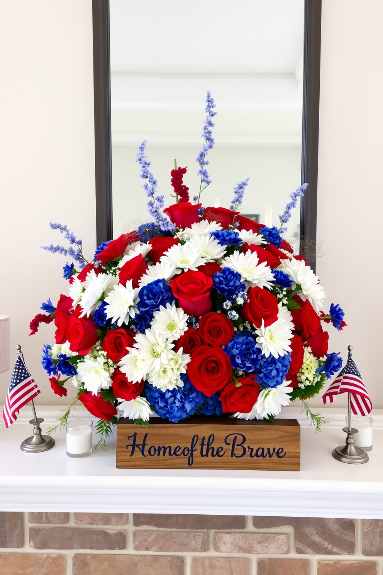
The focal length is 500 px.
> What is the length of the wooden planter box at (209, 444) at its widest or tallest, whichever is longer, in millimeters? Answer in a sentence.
The longest visible dimension of the wooden planter box at (209, 444) is 287 mm.
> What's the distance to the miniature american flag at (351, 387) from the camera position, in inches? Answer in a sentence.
Looking through the camera, the miniature american flag at (351, 387) is about 34.1 in away.
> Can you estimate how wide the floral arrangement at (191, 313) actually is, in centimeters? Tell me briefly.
In reality, the floral arrangement at (191, 313) is 49.6 cm wide.
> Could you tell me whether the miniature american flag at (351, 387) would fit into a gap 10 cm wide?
Yes
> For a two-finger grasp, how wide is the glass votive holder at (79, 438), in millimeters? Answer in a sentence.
The physical width of the glass votive holder at (79, 438) comes out to 42 mm.
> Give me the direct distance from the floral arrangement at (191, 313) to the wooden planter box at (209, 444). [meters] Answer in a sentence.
The actual distance between the floral arrangement at (191, 313) and the wooden planter box at (209, 444) is close to 0.212 m.
